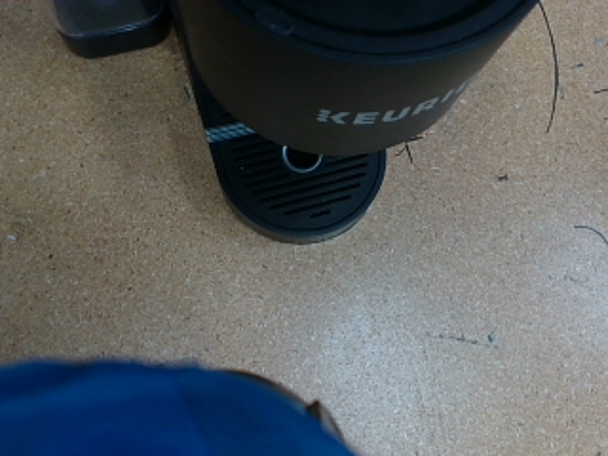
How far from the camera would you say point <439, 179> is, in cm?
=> 43.7
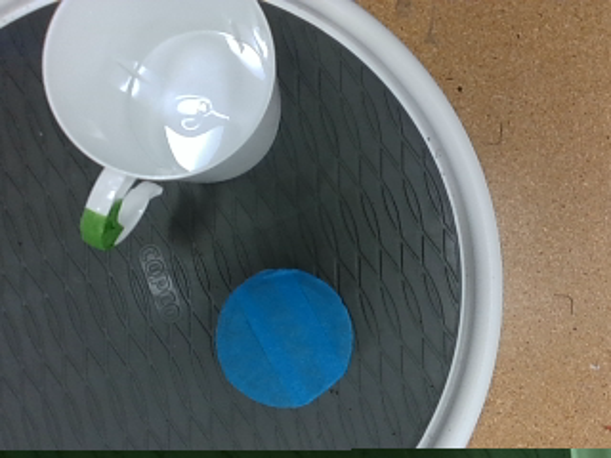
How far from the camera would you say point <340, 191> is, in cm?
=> 26.4
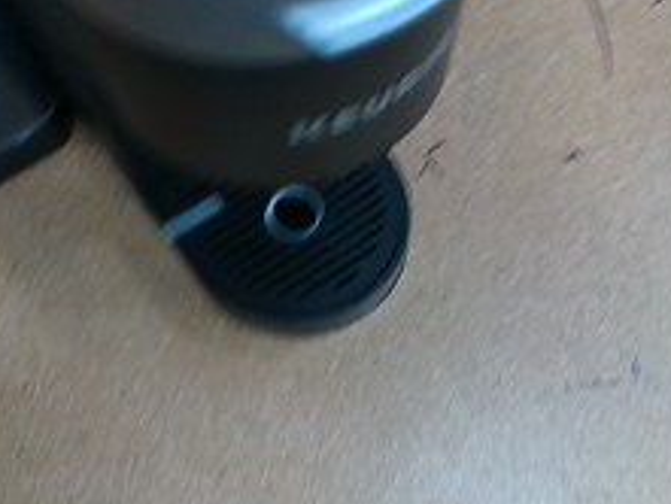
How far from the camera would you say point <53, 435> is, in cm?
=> 46.0
